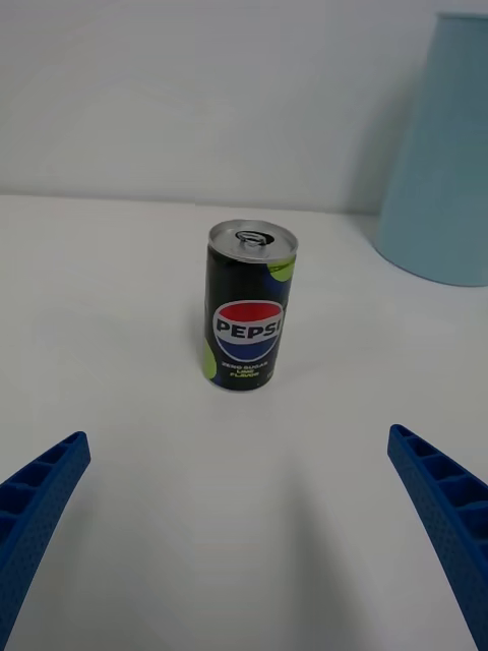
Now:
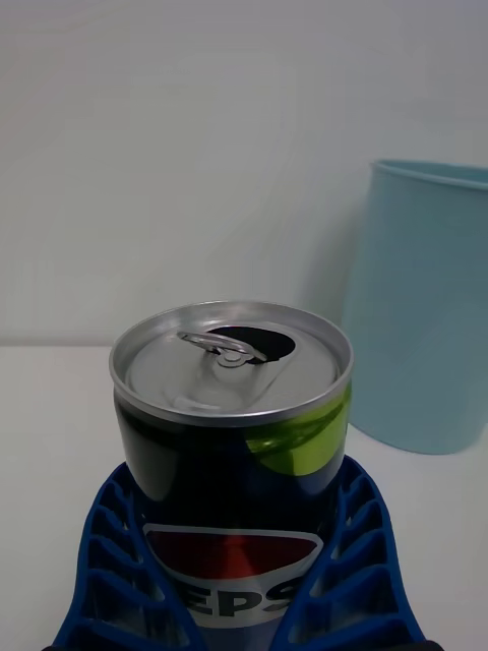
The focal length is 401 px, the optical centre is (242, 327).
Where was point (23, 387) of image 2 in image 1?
[116, 225]
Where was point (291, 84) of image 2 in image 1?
out of view
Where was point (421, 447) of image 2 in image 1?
[452, 275]
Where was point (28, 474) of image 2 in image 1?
[139, 275]
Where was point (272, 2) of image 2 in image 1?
out of view
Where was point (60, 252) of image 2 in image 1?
[144, 107]
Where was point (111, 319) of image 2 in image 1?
[184, 176]
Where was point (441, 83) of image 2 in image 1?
out of view
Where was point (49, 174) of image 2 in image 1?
[139, 26]
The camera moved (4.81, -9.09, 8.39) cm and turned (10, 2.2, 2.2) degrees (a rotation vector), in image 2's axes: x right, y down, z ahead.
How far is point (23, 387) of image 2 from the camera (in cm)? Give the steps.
In image 1: (116, 225)
Lens distortion: small
Corrected for the turn = (116, 225) rotated by (-10, -2.2, -2.2) degrees = (100, 301)
Shift in y = 301 - 387 = -86 px
Pixels from centre = 301 - 327 = -26 px
Depth = (focal length × move down - pixels from centre × move ahead) / shift = (401 × (-9.09) - (-26) × 8.39) / (-86) = (-3645.09 - (-218.14)) / (-86) = -3426.95 / (-86) = 39.8 cm
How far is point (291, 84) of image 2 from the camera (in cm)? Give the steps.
In image 1: out of view, so can't triangulate
Depth by eye ≈ 36.2 cm
